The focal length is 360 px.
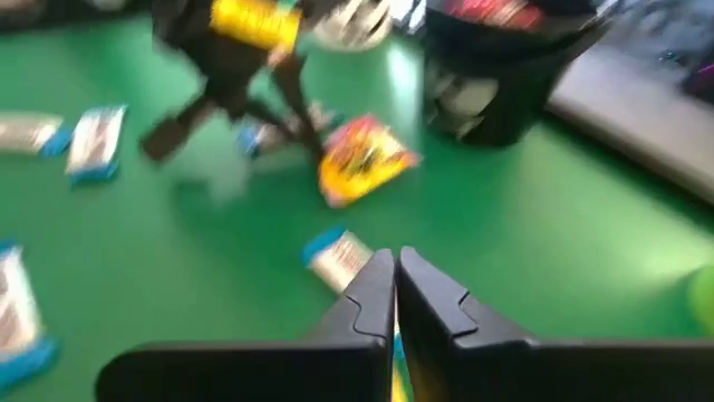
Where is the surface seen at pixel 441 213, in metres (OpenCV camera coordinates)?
(0.059, 0.009, 0.272)

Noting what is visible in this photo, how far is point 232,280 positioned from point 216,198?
7.6 centimetres

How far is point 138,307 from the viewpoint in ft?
0.687

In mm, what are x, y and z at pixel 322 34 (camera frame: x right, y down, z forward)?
(-50, -208, 449)

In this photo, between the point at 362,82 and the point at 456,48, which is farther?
the point at 362,82

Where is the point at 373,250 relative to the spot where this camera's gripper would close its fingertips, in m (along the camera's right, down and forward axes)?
(-0.004, 0.015, 0.136)

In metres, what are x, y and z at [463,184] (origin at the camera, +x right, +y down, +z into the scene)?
(0.082, -0.013, 0.295)

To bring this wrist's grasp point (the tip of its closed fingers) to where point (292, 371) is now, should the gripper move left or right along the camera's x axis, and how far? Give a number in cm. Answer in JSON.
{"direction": "left", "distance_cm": 1.7}

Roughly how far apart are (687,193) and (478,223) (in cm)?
18.0

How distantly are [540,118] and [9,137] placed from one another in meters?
0.482

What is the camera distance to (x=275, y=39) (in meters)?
0.230

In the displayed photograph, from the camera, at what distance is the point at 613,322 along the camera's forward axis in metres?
0.217

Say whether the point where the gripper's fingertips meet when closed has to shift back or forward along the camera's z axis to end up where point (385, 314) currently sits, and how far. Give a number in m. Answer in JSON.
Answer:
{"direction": "back", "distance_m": 0.044}

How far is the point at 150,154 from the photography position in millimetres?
234

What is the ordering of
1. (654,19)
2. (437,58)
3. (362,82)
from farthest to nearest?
(654,19)
(362,82)
(437,58)

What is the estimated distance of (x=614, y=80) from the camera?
7.408ft

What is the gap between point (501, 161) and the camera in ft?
1.044

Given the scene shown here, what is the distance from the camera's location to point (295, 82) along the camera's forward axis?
253mm

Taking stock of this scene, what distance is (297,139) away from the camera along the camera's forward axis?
284 millimetres

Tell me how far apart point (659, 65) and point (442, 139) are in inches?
117.55

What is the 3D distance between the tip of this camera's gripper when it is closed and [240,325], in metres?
0.136

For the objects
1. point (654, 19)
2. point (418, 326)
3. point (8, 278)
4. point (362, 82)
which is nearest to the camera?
point (418, 326)

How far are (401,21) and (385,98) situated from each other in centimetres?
17.3

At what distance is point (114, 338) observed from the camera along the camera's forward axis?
0.196 meters

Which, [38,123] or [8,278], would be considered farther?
[38,123]

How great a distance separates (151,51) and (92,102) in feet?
0.381

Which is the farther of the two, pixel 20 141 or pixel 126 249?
pixel 20 141
